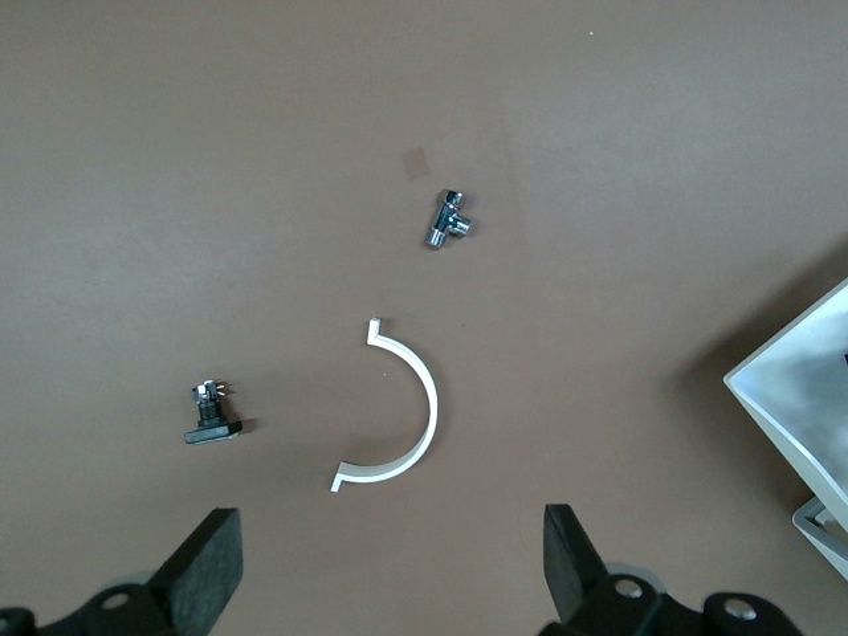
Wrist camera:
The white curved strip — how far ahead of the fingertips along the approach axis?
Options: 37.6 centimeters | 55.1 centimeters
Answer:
37.6 centimeters
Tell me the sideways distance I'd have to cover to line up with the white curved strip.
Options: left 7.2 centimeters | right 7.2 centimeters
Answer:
left 7.2 centimeters
